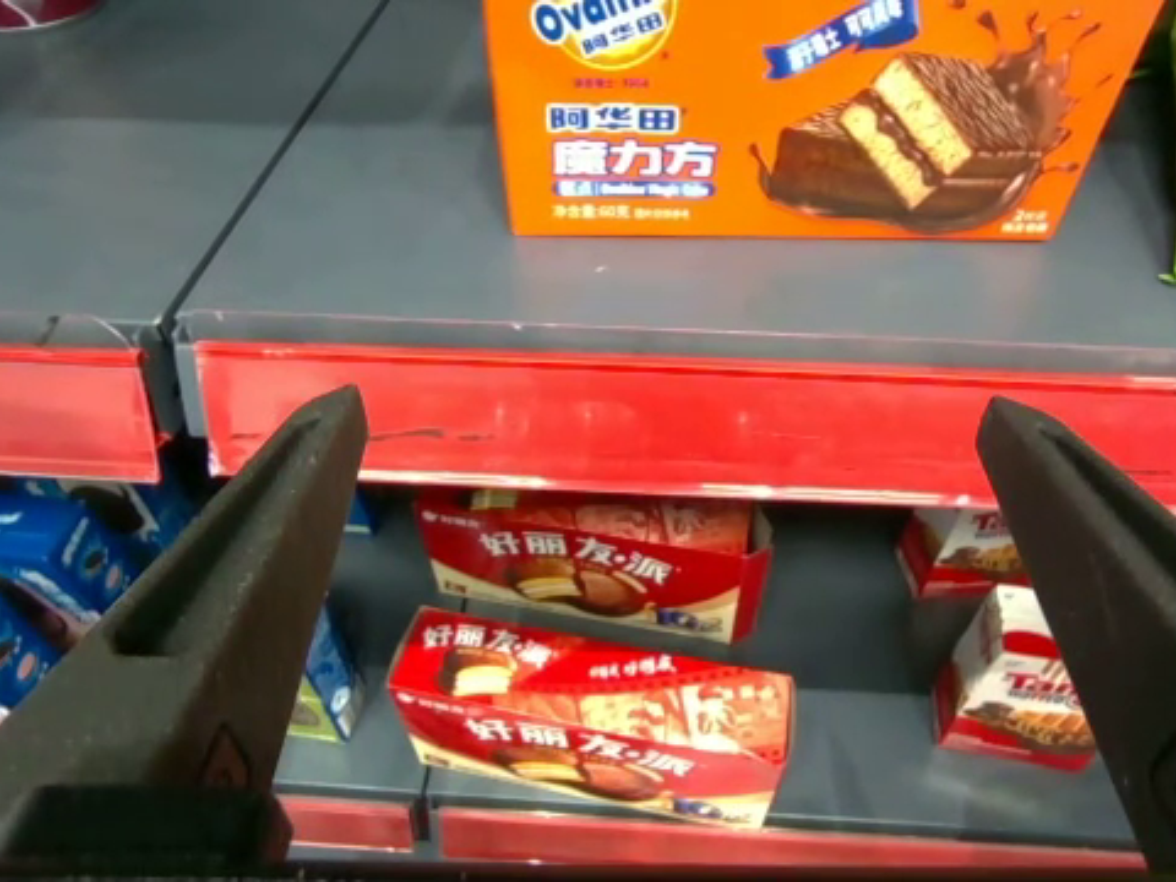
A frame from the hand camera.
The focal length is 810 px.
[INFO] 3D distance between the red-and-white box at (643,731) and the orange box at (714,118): 359 millimeters
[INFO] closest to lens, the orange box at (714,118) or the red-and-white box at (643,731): the orange box
